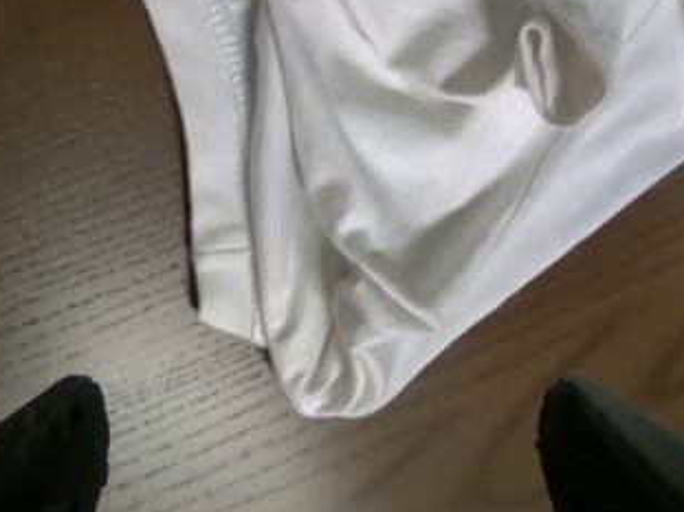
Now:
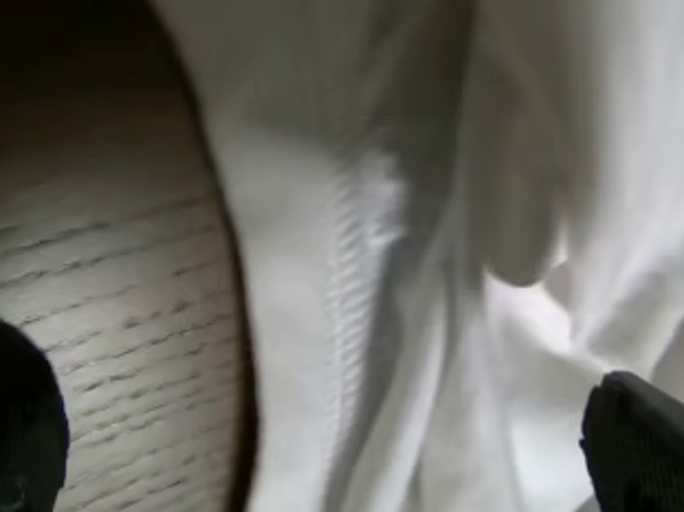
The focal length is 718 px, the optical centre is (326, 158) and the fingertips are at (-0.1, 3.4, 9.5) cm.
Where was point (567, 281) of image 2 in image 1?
[353, 16]
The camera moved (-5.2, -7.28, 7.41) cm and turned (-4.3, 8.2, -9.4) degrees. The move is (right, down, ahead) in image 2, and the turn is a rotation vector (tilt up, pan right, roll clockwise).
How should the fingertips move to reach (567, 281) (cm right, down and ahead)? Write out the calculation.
In image 1: (353, 16)
Lens distortion: small
Corrected for the turn = (353, 16) rotated by (4.3, -8.2, 9.4) degrees = (278, -43)
Disparity in y = -43 - 281 = -324 px
Pixels from centre = -43 - 158 = -201 px
Depth = (focal length * move down - pixels from centre * move ahead) / disparity = (718 * (-7.28) - (-201) * 7.41) / (-324) = (-5227.04 - (-1489.41)) / (-324) = -3737.63 / (-324) = 11.5 cm
Right of the camera = (x - centre x) * depth / focal length = (567 - 326) * 11.5 / 718 = 3.9 cm
Down from the camera = (y - centre y) * depth / focal length = (281 - 158) * 11.5 / 718 = 2.0 cm
From the fingertips = (right, down, depth) - fingertips = (3.9, 2.0, 11.5) - (-0.1, 3.4, 9.5) = (4.0, -1.4, 2.0) cm
Between the fingers? no
